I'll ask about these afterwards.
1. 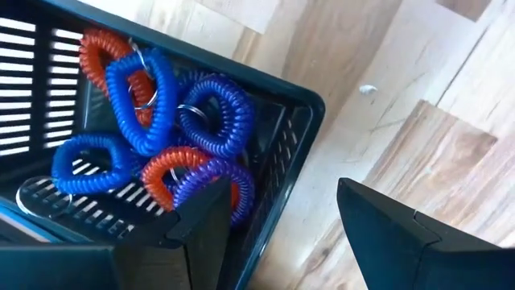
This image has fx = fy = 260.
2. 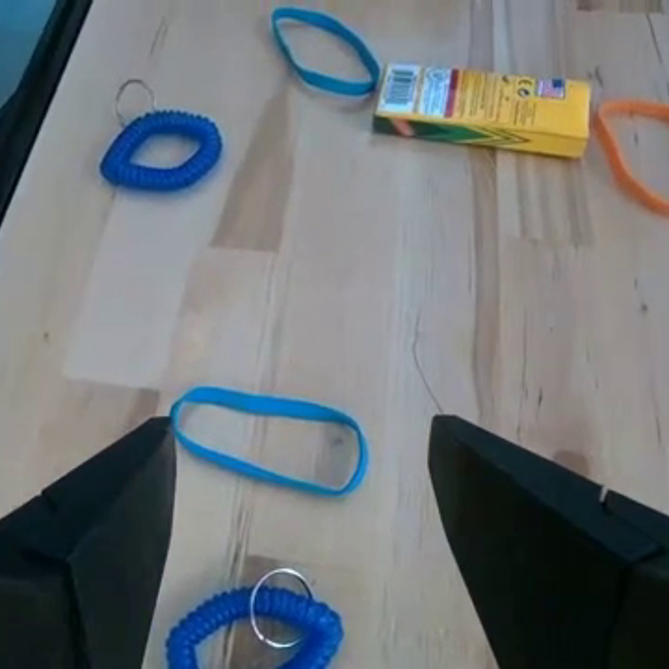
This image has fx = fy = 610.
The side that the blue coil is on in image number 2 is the left.
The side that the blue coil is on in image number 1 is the left.
